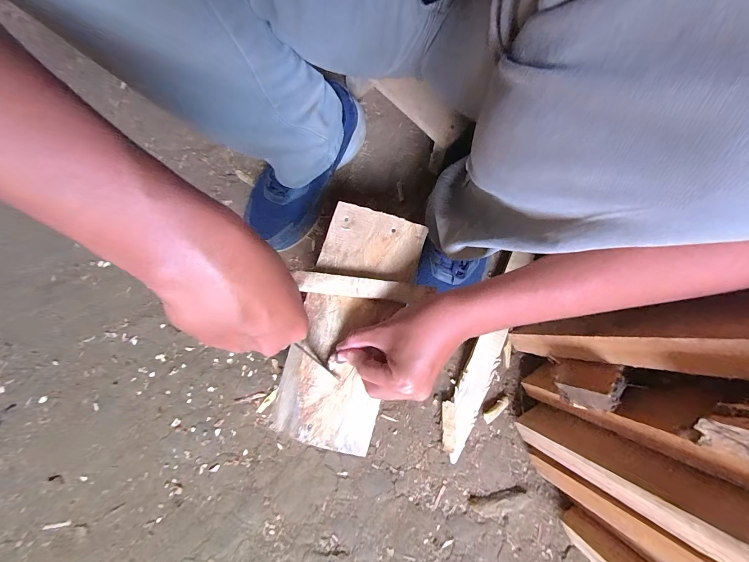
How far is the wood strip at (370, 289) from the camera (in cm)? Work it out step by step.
Edges: (293, 279), (432, 294)
Physical size ≈ 15.9 cm
Size in the image = √((432 - 293)² + (294 - 279)²) = 140 px
Focal length ≈ 310 px
Distance from the camera = focal length · physical size / size in the image = 310 · 15.9 / 140 = 35.2 cm
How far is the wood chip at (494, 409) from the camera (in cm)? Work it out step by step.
Edges: (484, 420), (508, 397)
Physical size ≈ 5.0 cm
Size in the image = √((508 - 484)² + (420 - 397)²) = 33 px
Distance from the camera = focal length · physical size / size in the image = 310 · 5.0 / 33 = 47.0 cm
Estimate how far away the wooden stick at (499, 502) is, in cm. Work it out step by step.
Edges: (470, 510), (530, 496)
Physical size ≈ 8.5 cm
Size in the image = √((530 - 470)² + (510 - 496)²) = 62 px
Distance from the camera = focal length · physical size / size in the image = 310 · 8.5 / 62 = 42.5 cm
